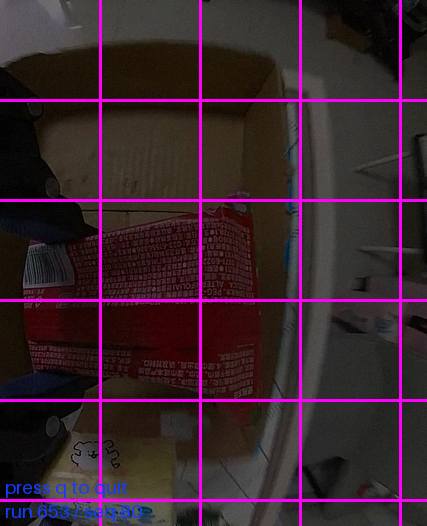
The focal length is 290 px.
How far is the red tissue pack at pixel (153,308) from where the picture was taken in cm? ~9.3 centimeters.
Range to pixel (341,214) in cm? ~104.9 centimeters.
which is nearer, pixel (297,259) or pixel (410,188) Pixel (297,259).
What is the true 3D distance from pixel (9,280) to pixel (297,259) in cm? ~30.7 centimeters.
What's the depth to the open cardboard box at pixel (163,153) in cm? ~26.8 centimeters.
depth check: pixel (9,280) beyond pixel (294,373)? Nope.
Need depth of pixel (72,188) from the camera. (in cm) ~25.7 centimeters.
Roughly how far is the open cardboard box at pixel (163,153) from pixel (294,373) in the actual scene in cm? ~27.6 centimeters.
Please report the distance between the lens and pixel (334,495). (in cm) ~68.0 centimeters.
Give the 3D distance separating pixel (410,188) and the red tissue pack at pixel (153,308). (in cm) ~144.1 centimeters.
